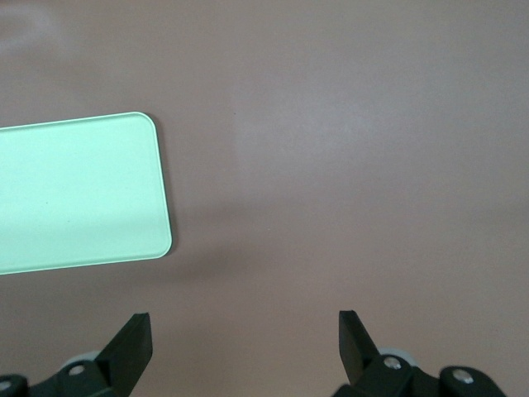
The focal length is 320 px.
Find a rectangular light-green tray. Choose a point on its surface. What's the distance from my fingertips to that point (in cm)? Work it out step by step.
Where the fingertips would meet: pixel (245, 316), depth ≈ 16.4 cm
Rectangular light-green tray: pixel (83, 203), depth ≈ 58.5 cm
Ahead = object depth - fingertip depth = 58.5 - 16.4 = 42.1 cm
Right of the fingertips ≈ -32.6 cm
Down from the fingertips ≈ -5.4 cm
Distance = sqrt(ahead^2 + right^2 + down^2) = sqrt(42.1^2 + (-32.6)^2 + (-5.4)^2) = 53.5 cm
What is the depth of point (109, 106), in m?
0.566
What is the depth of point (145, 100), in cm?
56.4
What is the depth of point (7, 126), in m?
0.573
